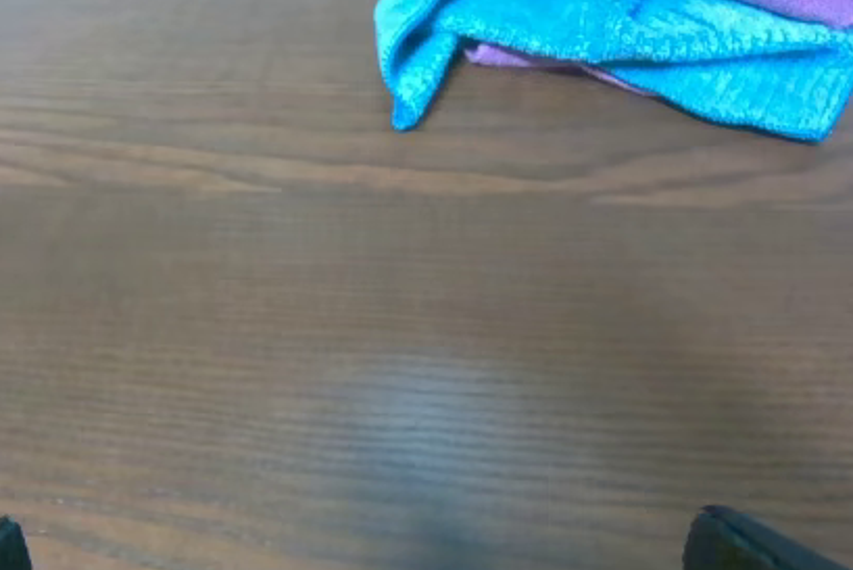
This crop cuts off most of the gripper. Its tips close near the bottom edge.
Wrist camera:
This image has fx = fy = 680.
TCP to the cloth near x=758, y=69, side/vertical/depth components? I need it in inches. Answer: 7.7 right; 1.8 up; 10.5 forward
